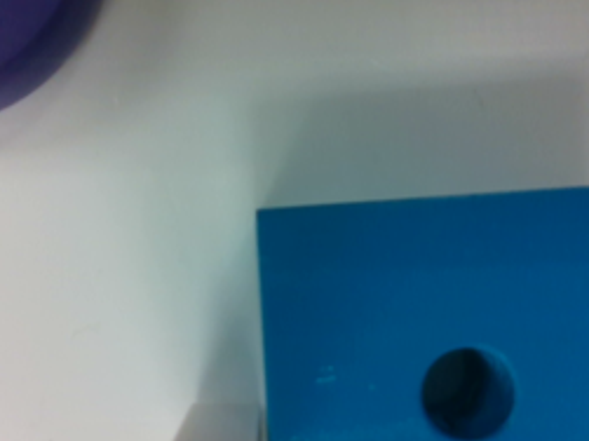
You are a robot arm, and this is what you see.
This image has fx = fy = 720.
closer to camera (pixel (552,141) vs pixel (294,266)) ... pixel (294,266)
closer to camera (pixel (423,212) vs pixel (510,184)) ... pixel (423,212)
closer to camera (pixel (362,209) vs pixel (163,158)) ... pixel (362,209)
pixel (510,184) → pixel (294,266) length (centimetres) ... 5.9
